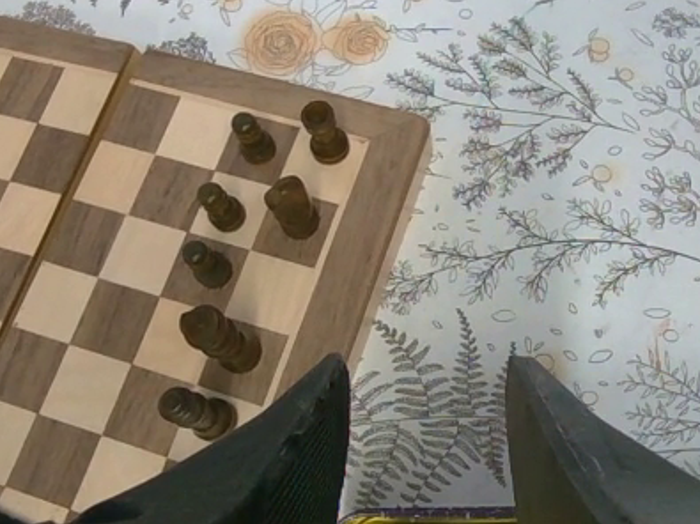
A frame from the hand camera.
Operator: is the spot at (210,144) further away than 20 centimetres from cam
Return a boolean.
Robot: True
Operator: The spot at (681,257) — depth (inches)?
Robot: It's roughly 12.9 inches from the lens.
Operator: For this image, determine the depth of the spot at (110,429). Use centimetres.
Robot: Maybe 32.2 centimetres.
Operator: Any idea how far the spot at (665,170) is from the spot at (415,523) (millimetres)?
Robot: I get 197 millimetres.
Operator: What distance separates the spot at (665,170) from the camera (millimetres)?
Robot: It's roughly 343 millimetres from the lens.
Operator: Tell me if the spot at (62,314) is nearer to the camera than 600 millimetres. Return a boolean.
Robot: True
